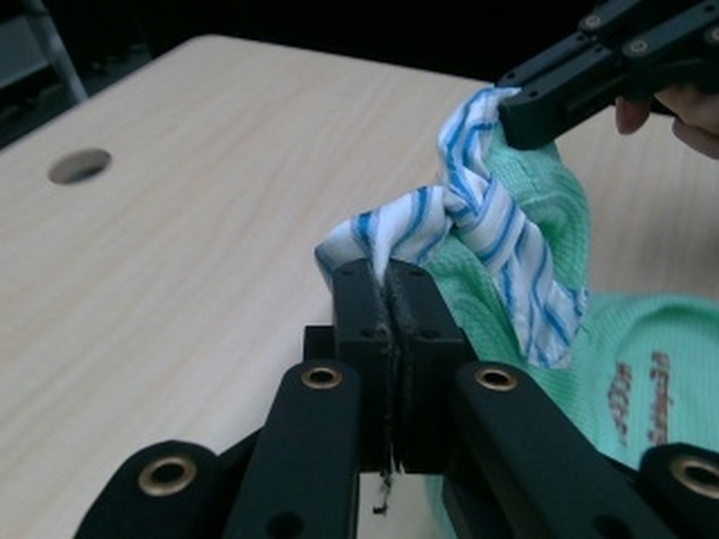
* **the striped collar at pixel (488, 225) / pixel (180, 169) distance (mm):** 294
* **pixel (648, 147) distance from pixel (104, 113) (mm):** 450
* **closer to viewer the striped collar at pixel (488, 225) vs pixel (641, 41):** striped collar at pixel (488, 225)
* **farther from lens, pixel (562, 216) or pixel (648, 147):** pixel (648, 147)
